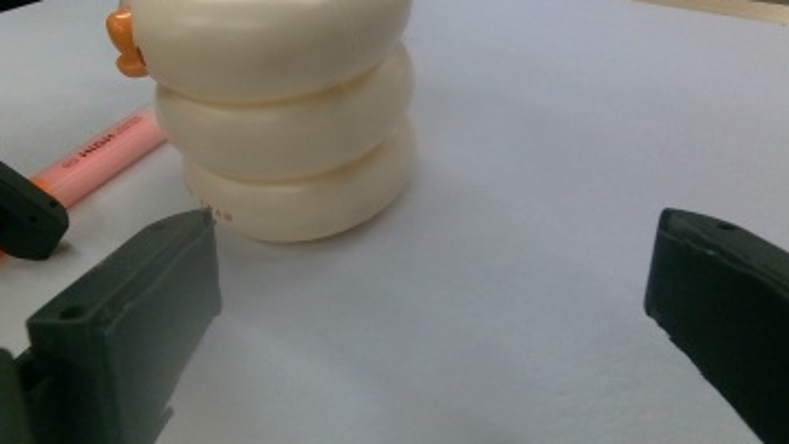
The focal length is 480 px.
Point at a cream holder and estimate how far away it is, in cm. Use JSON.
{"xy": [277, 62], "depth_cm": 14.0}
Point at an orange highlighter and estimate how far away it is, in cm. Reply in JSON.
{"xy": [133, 135], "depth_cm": 24.2}
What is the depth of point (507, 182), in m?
0.22
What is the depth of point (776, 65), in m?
0.28
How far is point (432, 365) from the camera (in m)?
0.15
